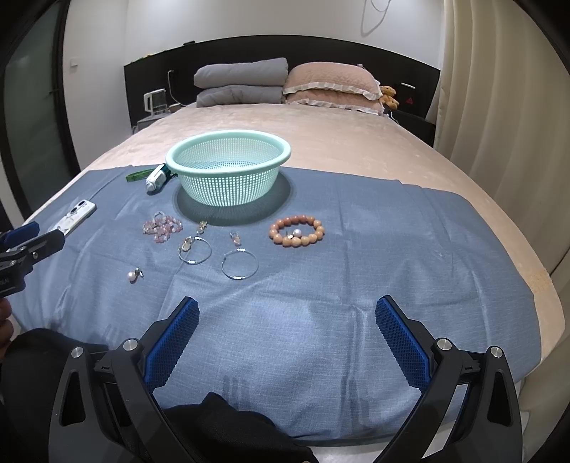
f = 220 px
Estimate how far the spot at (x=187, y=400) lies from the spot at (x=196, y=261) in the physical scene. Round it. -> 16 cm
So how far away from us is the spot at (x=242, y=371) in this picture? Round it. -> 17 cm
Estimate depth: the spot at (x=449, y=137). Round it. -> 112 cm
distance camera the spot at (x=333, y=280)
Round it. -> 24 cm
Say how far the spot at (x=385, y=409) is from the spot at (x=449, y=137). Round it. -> 171 cm
